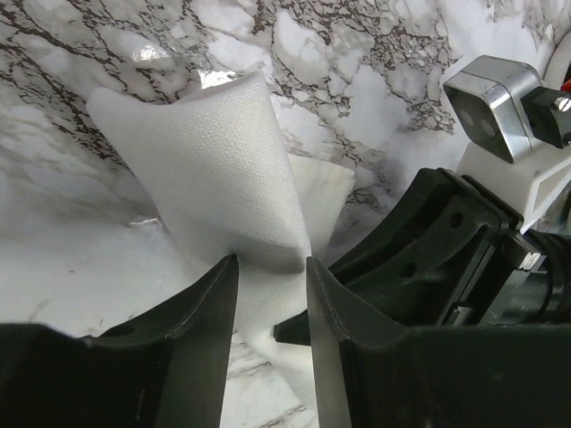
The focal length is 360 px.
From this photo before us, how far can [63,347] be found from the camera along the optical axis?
0.04 m

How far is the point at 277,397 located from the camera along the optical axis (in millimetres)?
283

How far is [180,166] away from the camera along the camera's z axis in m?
0.13

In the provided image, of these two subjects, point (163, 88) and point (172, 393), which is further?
point (163, 88)

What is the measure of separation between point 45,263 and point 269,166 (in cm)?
9.8

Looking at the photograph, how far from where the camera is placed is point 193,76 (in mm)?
146

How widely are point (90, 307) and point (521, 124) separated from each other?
0.21 metres

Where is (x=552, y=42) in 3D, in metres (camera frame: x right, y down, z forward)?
(0.241, -0.154, 0.318)

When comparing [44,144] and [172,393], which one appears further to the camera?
[44,144]

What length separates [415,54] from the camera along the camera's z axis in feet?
0.72

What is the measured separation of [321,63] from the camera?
7.14 inches

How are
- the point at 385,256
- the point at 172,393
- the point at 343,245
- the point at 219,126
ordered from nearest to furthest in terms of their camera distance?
1. the point at 172,393
2. the point at 219,126
3. the point at 385,256
4. the point at 343,245

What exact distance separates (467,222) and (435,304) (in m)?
0.05

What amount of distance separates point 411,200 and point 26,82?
177 millimetres

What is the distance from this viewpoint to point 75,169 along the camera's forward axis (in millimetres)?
134

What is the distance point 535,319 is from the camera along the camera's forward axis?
193mm

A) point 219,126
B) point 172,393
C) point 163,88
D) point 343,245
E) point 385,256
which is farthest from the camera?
point 343,245

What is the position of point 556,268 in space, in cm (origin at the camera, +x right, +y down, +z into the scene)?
(14.5, 2.9, 18.6)

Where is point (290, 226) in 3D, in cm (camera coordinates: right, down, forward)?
(0.2, 0.5, 15.0)

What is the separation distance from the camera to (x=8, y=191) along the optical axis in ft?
0.41

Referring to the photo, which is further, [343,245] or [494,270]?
[343,245]

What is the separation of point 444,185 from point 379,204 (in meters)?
0.08

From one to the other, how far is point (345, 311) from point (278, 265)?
78mm
